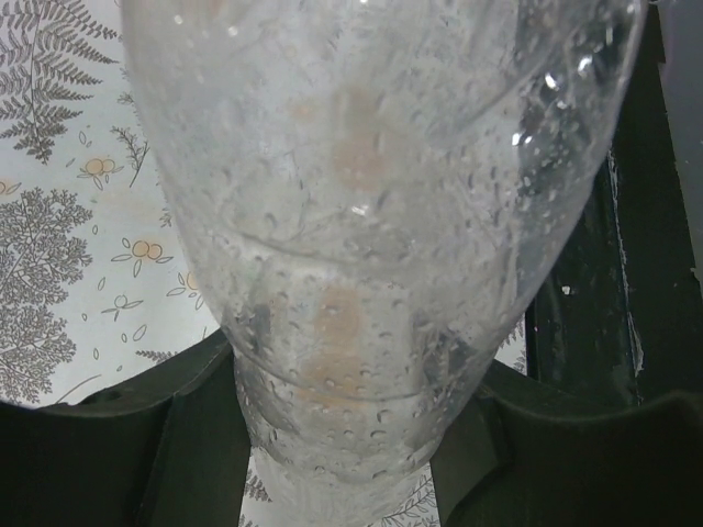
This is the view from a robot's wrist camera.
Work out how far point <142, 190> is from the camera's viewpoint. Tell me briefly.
Close to 25.5 cm.
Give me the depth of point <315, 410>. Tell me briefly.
Close to 8.2 cm.
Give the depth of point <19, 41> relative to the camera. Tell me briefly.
Close to 27.5 cm.
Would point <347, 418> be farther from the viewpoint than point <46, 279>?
no
